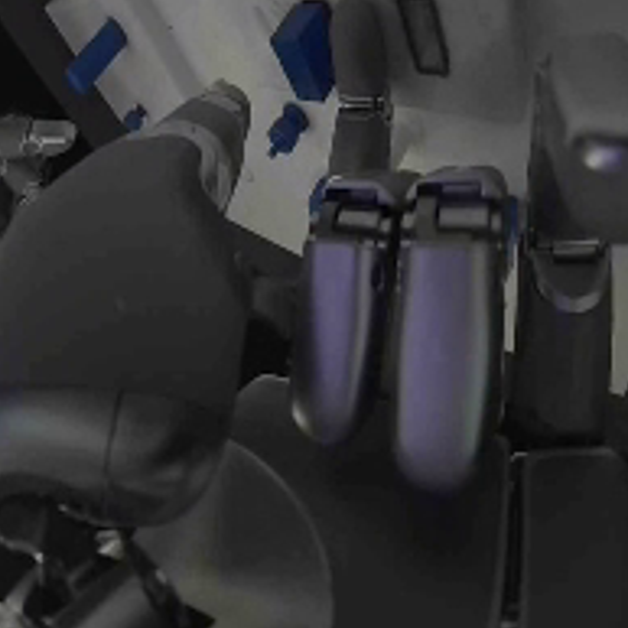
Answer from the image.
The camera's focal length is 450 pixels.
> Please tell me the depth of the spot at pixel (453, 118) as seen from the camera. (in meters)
About 0.140m.
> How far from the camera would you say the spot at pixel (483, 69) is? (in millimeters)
About 106mm.
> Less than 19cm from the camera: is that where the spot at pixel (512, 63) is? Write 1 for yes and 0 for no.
1
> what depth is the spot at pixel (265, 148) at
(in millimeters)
About 247mm.
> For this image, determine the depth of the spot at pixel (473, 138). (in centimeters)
About 14.2cm.
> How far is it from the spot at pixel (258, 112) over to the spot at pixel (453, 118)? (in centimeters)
About 11.3cm.
